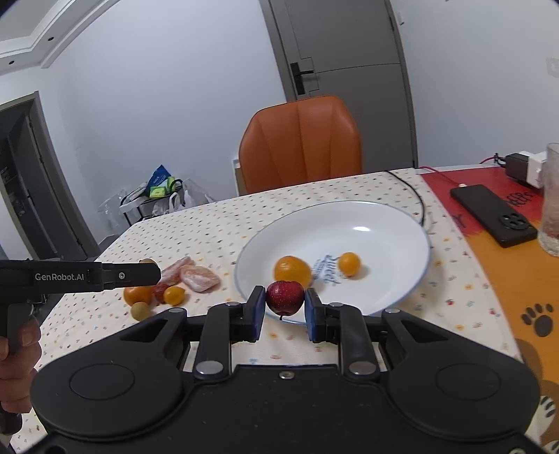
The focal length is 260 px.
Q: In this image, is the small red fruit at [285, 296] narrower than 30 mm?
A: yes
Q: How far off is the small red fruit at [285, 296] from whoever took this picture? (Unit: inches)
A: 4.9 in
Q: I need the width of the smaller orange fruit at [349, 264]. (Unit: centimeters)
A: 2.6 cm
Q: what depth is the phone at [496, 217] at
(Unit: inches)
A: 10.8 in
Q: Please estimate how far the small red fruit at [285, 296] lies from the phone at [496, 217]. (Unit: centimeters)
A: 33.3 cm
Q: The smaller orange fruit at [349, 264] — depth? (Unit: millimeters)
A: 262 mm
